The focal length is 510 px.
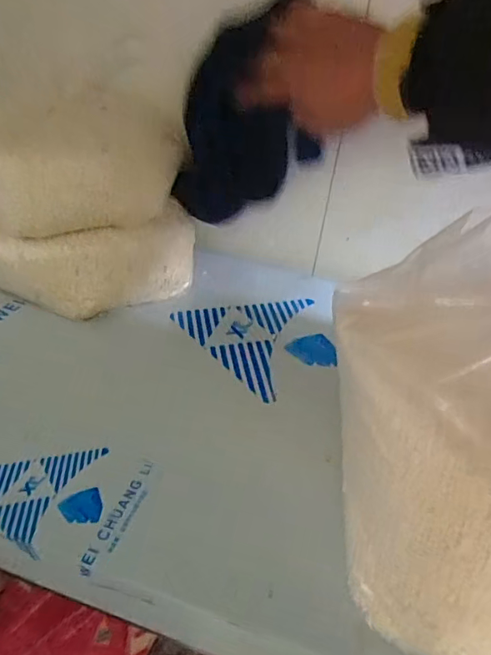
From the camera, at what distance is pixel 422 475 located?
0.672 ft

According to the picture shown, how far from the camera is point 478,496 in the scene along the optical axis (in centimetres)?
18.6

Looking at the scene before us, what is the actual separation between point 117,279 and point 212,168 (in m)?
0.17

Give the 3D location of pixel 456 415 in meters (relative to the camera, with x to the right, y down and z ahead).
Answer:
(0.081, 0.034, 0.198)

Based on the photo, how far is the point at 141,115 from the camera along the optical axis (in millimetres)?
466

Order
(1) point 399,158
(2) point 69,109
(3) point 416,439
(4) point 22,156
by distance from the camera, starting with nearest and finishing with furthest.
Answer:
(3) point 416,439
(4) point 22,156
(2) point 69,109
(1) point 399,158

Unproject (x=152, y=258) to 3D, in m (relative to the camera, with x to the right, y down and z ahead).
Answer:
(-0.081, -0.060, 0.439)

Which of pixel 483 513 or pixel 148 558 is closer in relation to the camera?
pixel 483 513

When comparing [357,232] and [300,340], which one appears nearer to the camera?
[300,340]

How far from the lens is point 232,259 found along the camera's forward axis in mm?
552

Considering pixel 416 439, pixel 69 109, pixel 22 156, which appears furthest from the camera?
pixel 69 109

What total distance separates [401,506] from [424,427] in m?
0.04

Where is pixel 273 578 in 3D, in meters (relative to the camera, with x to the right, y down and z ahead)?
(0.014, 0.123, 0.249)

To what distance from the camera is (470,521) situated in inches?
7.42

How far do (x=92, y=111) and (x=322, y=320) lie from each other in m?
0.27

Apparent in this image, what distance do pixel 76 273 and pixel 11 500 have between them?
197mm

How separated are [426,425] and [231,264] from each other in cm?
36.7

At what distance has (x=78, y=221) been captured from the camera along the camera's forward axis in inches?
15.69

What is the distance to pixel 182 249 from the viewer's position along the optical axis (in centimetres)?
47.7

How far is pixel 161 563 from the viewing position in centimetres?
24.7

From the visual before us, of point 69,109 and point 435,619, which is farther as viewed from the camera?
point 69,109

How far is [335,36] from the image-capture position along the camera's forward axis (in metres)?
0.41

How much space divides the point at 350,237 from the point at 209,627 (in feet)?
1.31
